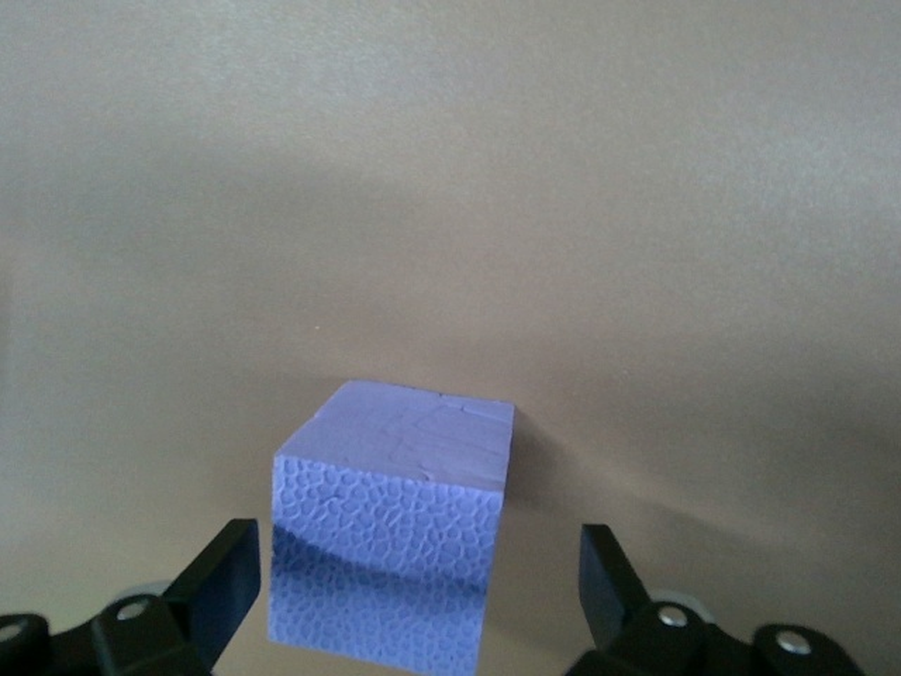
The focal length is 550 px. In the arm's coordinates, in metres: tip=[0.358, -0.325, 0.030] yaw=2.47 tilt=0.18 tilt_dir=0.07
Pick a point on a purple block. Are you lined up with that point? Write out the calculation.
Purple block: at (392, 541)
Spot straight below the gripper: (420, 550)
Offset right in the image ≈ -0.002 m
Offset up in the image ≈ 0.019 m
Image right, in the arm's axes = (cos(yaw), sin(yaw)) = (cos(2.47), sin(2.47)) = (-0.783, 0.622)
Image up, in the arm's axes = (-sin(yaw), cos(yaw)) = (-0.622, -0.783)
Move = offset right × image right + offset up × image up = -0.002 × (-0.783, 0.622) + 0.019 × (-0.622, -0.783) = (-0.010, -0.016) m
Goal = tip + move = (0.358, -0.325) + (-0.010, -0.016) = (0.348, -0.341) m
Distance to move = √((-0.010)² + (-0.016)²) = 0.019 m
Lined up (within 0.02 m)? 0.019 < 0.02, so yes
